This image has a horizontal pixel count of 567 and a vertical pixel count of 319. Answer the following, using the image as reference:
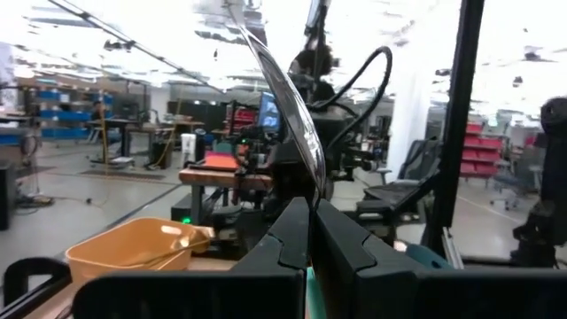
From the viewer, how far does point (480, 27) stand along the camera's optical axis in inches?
23.14

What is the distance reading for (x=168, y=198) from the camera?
3800 mm

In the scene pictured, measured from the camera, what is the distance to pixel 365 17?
420.1cm

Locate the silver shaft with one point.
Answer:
(306,140)

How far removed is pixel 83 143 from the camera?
526.8cm

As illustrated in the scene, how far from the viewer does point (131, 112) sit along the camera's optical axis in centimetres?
514.4

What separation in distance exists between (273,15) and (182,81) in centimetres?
209.7

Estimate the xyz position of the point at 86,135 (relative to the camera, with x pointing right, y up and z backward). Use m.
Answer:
(-3.650, 0.489, -5.215)

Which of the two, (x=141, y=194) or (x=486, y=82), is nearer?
(x=141, y=194)

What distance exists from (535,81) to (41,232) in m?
6.82

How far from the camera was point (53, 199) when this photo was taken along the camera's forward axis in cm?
340.4

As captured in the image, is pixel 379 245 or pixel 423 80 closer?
pixel 379 245

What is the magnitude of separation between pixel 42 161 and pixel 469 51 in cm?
641.1

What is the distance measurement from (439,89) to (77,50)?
598.1 cm

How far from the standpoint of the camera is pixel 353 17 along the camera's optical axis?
4.23 m

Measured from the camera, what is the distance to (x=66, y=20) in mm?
4526

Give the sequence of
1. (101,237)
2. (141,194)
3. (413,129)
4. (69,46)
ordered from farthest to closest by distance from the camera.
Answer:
(69,46), (413,129), (141,194), (101,237)

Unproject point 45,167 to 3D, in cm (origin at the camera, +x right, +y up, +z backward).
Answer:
(-396.2, -10.2, -468.9)
